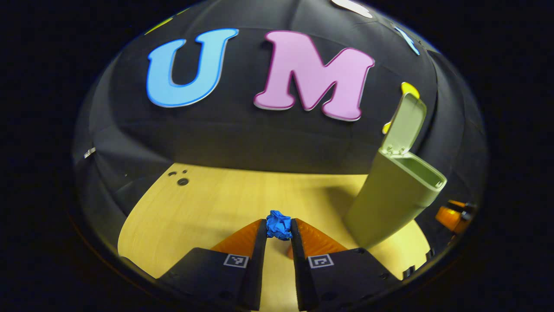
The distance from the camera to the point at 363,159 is 51.5 cm.
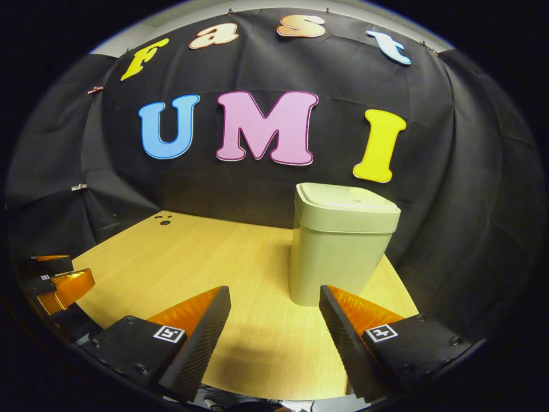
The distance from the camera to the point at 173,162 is 69.3 cm.
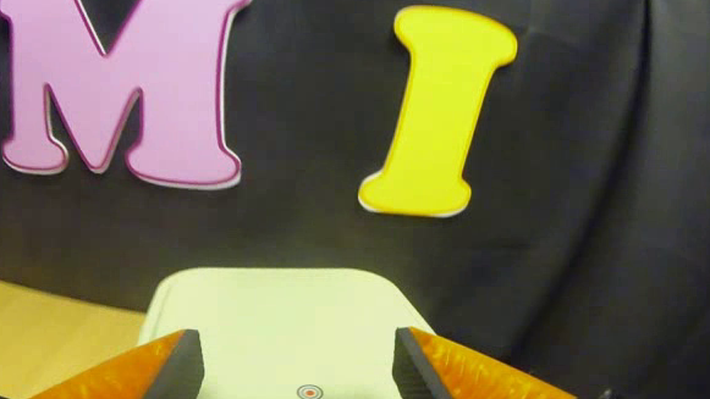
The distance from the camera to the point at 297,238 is 52.6 cm.
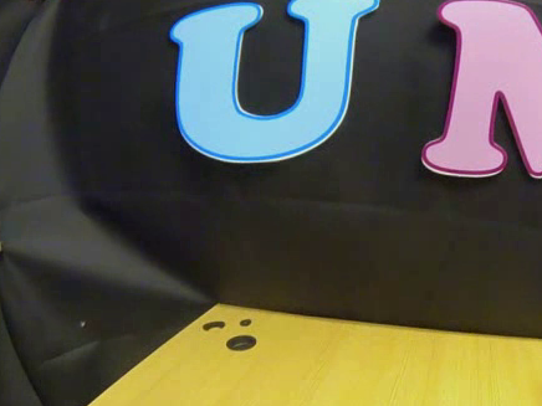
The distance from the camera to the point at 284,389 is 50.6 cm.
